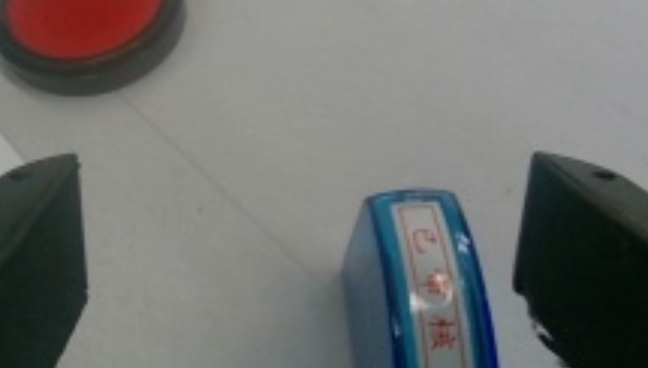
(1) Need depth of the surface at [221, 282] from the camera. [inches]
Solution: It's about 7.3 inches away.
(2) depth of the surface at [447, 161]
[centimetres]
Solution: Looks like 20.7 centimetres.
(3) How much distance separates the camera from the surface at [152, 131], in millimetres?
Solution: I'd estimate 207 millimetres.
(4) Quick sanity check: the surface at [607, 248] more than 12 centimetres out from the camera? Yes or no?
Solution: No
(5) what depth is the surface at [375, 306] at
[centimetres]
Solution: It's roughly 14.1 centimetres from the lens.
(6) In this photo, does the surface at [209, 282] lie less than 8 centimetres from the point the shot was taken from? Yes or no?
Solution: No
